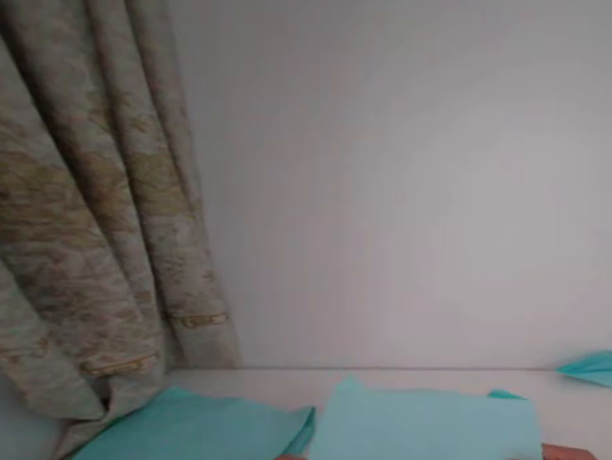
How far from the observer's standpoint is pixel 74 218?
41.0 cm

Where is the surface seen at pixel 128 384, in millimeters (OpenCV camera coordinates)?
(-195, 232, 515)

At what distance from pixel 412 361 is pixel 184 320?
1.033 ft

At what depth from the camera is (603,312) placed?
501 mm

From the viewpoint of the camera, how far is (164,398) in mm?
596

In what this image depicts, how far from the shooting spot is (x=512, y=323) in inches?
20.87

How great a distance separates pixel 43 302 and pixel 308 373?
324mm

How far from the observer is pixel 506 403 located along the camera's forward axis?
0.350 metres

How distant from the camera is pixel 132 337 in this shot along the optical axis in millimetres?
472

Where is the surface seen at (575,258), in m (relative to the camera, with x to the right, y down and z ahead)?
(0.374, 0.041, 0.520)

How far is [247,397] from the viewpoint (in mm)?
566

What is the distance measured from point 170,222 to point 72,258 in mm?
120

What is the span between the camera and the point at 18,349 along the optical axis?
1.312ft

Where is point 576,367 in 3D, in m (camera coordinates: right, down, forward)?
(0.378, 0.251, 0.485)

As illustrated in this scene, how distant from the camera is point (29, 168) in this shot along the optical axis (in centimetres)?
39.0
